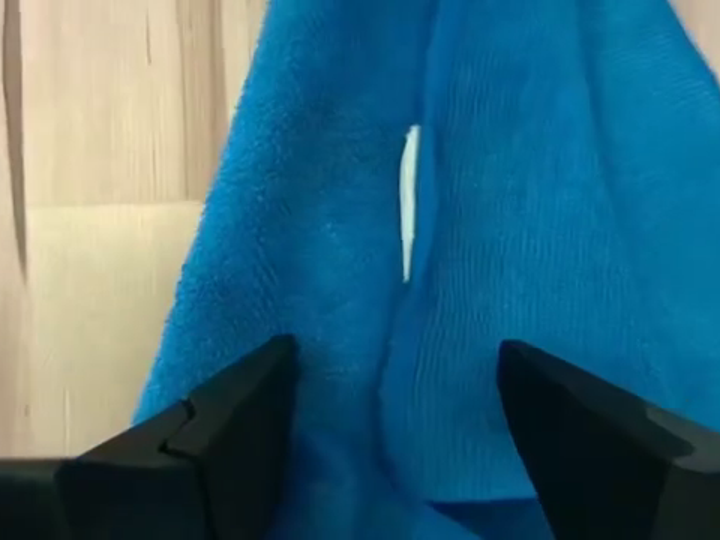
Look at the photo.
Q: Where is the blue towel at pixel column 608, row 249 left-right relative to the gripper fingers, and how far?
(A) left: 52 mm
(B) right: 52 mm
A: B
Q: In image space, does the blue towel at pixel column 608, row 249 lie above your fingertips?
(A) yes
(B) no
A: A
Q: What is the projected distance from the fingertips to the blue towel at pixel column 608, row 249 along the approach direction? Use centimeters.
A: 1.6 cm.
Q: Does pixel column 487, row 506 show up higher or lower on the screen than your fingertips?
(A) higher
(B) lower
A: B
